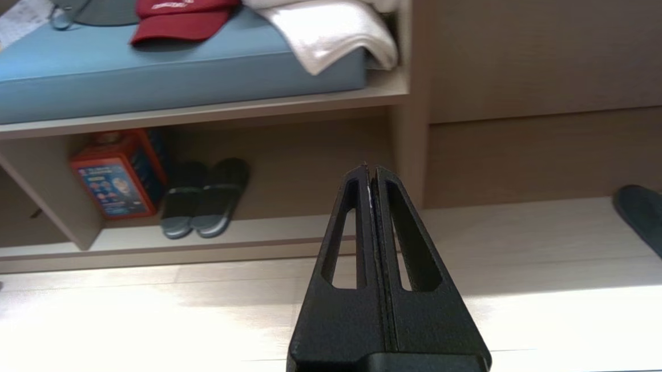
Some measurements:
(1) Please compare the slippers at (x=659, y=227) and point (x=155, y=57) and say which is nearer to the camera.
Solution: point (x=155, y=57)
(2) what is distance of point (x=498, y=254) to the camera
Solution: 87.0 cm
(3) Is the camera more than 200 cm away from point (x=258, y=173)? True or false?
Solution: false
